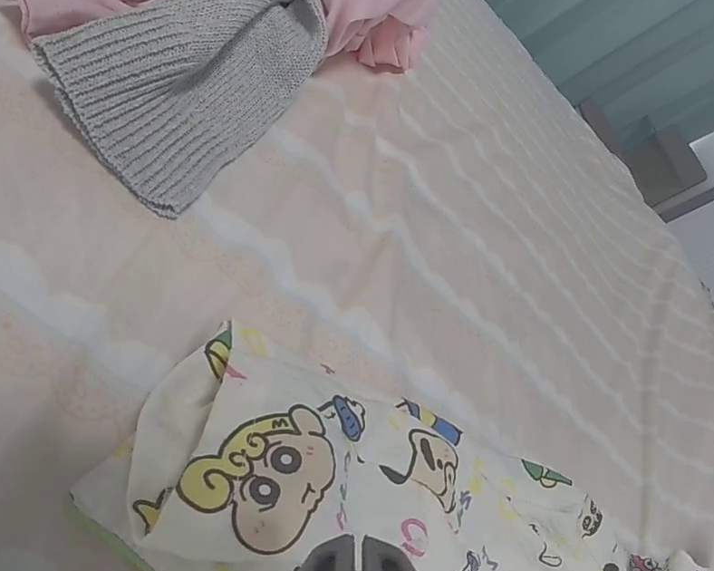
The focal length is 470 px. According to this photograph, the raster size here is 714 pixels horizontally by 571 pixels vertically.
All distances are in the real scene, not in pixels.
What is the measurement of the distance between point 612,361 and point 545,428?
0.815ft

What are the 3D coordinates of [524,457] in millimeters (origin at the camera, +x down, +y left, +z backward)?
(117, -115, -299)

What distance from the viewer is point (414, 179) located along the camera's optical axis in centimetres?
34.3

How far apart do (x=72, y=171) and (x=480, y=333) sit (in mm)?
262

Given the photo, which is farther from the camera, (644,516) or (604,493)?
(644,516)

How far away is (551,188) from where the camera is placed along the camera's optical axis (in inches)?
25.19

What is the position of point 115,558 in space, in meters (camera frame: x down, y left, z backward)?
(0.082, 0.073, -0.118)

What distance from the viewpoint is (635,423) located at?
1.674 ft

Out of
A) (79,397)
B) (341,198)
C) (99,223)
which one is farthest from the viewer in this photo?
(341,198)

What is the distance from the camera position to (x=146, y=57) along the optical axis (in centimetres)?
17.8

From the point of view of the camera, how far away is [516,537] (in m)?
0.236

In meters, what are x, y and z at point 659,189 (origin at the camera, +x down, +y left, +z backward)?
(-0.336, -1.042, -1.435)

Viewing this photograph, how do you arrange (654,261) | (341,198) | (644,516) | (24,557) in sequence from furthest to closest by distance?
(654,261) → (644,516) → (341,198) → (24,557)

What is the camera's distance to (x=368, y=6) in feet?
0.865

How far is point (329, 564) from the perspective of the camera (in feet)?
0.260

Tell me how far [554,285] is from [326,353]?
0.343 m

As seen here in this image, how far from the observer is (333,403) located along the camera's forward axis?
0.538ft

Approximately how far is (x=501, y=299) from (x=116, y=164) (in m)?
0.291

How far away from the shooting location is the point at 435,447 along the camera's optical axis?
20.1 centimetres

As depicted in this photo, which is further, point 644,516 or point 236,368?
point 644,516

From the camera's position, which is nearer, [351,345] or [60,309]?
[60,309]

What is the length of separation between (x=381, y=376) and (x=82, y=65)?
191 millimetres

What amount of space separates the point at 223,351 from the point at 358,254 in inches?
4.51
